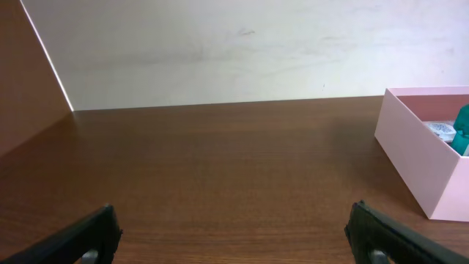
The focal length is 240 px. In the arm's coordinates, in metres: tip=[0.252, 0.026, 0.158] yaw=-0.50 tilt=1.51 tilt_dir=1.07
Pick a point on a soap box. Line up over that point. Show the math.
Soap box: at (432, 168)
Spot straight below the gripper: below the picture
Error right in the picture ≈ 0.217 m
Error up in the picture ≈ 0.146 m
Picture right, in the arm's axes = (cos(yaw), sin(yaw)) = (cos(-0.50), sin(-0.50)) = (0.878, -0.479)
Picture up, in the arm's axes = (-sin(yaw), cos(yaw)) = (0.479, 0.878)
Move = error right × picture right + error up × picture up = 0.217 × (0.878, -0.479) + 0.146 × (0.479, 0.878) = (0.260, 0.024) m
Target = tip + move = (0.252, 0.026) + (0.260, 0.024) = (0.512, 0.050) m
Distance to move = √(0.260² + 0.024²) = 0.261 m
Lined up already (within 0.02 m)? 0.261 ≥ 0.02, so no
